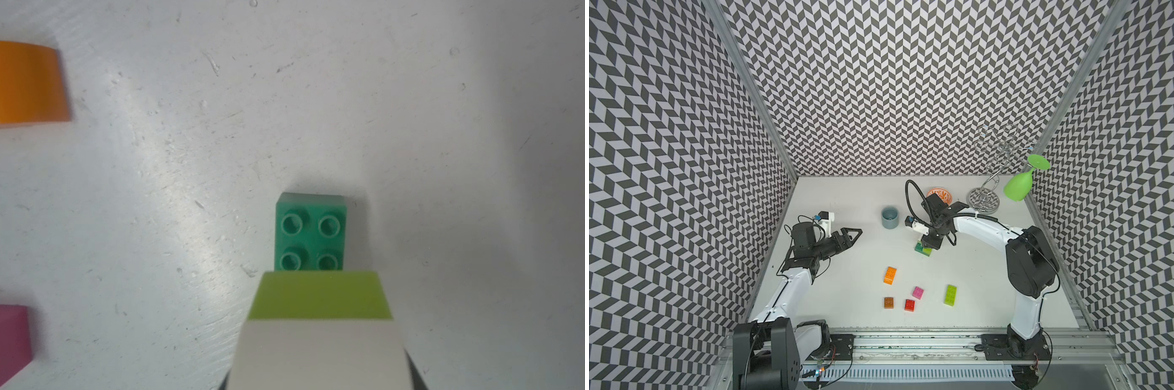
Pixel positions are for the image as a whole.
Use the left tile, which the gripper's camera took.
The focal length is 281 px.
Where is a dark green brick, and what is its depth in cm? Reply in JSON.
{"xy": [310, 233], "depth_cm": 12.6}
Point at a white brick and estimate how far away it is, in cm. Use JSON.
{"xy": [321, 361], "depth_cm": 5.7}
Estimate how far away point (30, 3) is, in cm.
12.9
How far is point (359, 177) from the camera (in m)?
0.140
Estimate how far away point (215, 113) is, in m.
0.136
